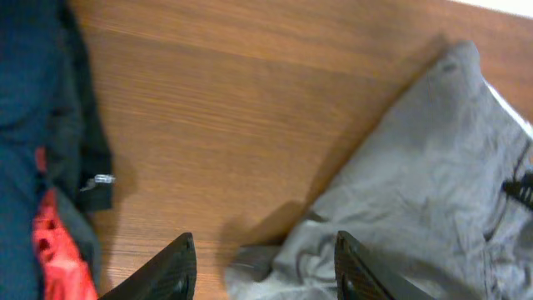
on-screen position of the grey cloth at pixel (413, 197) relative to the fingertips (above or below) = above
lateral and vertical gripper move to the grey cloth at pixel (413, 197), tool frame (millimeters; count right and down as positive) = +203, +150
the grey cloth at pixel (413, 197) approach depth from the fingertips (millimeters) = 237
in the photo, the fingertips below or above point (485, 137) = below
